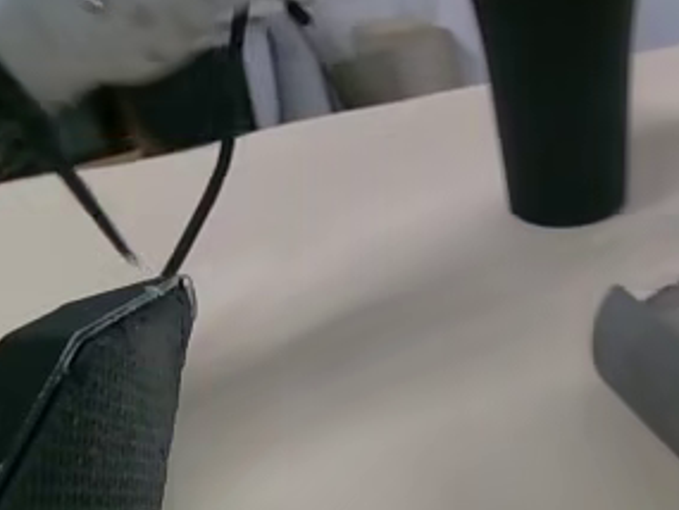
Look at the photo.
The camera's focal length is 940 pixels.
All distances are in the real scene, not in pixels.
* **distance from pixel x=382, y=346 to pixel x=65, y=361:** 0.30 m
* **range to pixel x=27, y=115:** 0.26 m
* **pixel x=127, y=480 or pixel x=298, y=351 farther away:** pixel x=298, y=351
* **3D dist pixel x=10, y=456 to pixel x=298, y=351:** 0.31 m
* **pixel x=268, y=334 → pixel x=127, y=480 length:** 0.31 m
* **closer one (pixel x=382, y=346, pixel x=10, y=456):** pixel x=10, y=456
